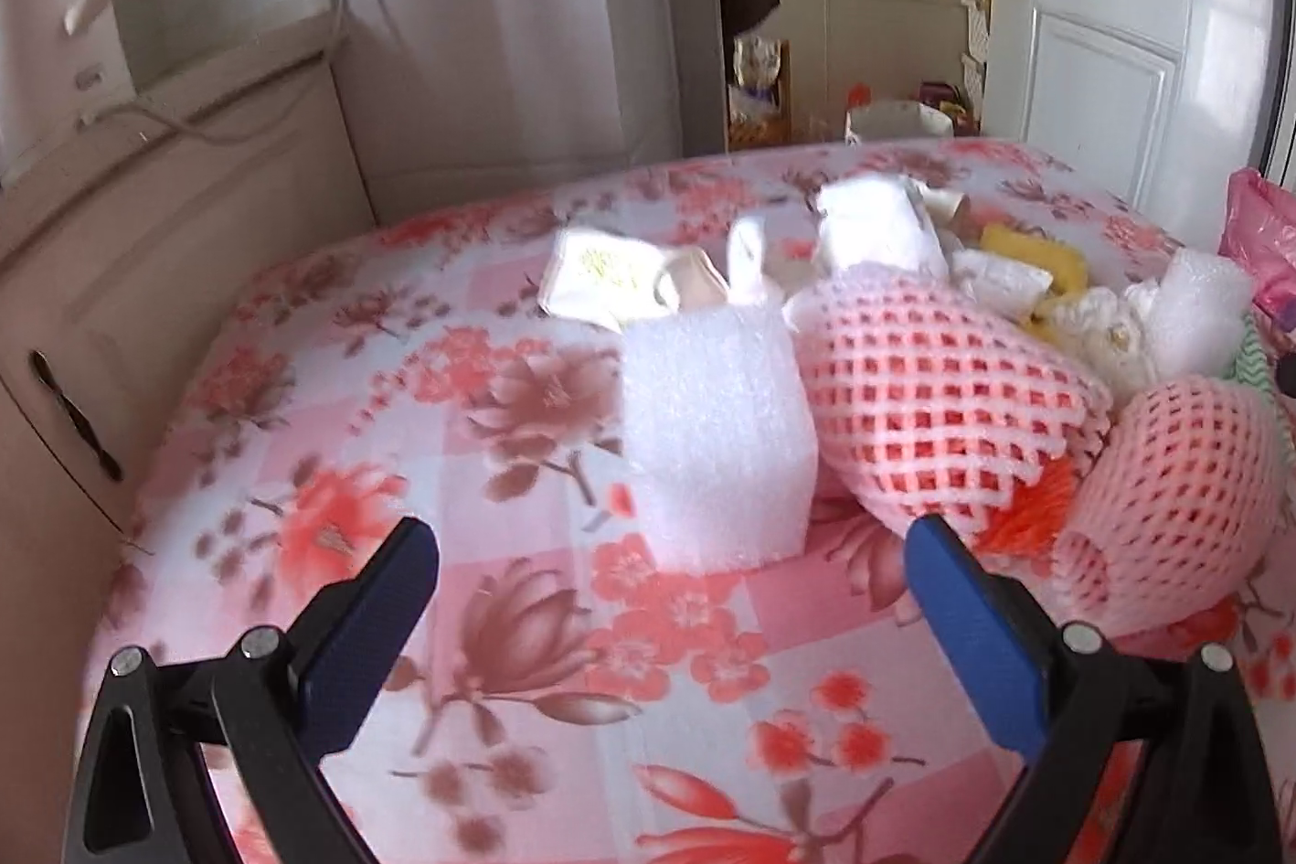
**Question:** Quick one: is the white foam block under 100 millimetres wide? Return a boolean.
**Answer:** true

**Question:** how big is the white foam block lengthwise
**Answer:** 86 millimetres

